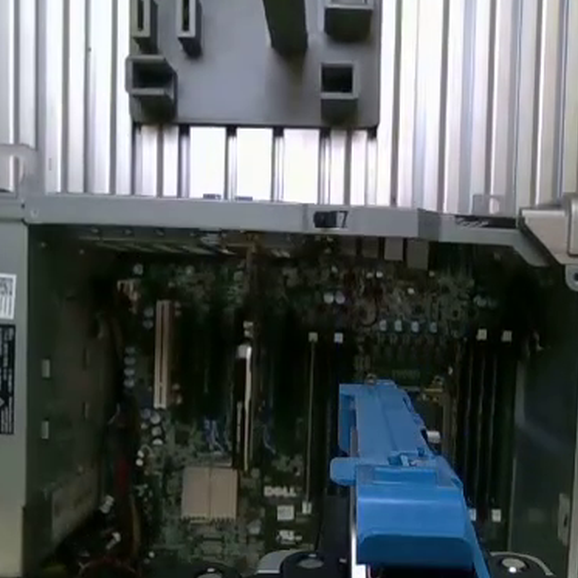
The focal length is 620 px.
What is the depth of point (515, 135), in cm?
52.5
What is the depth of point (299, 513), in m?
0.516
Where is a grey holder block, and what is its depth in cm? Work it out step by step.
Pixel: (151, 79)
Edges: (151, 55), (151, 123)
Size in the image = 123 - 55 = 68 px
Real size ~ 5.5 cm
Depth = focal length * real size / size in the image = 620 * 5.5 / 68 = 50.1 cm
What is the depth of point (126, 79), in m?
0.472
